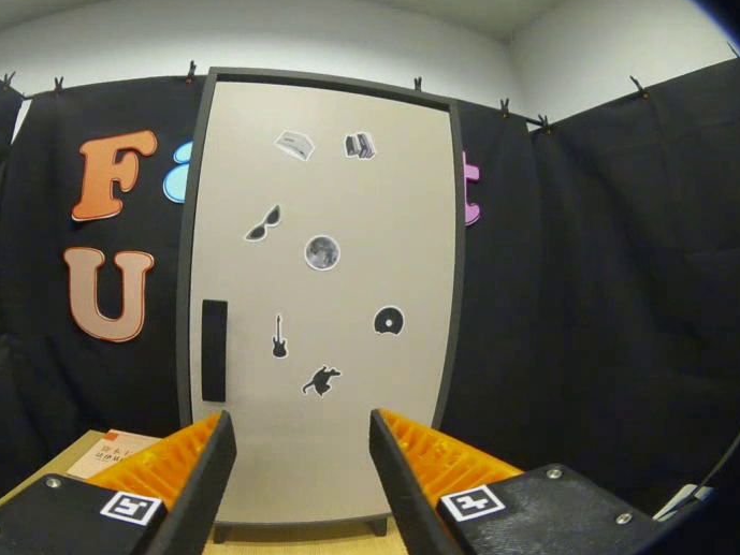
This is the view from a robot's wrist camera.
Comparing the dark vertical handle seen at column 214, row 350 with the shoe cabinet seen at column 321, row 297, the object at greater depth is the shoe cabinet.
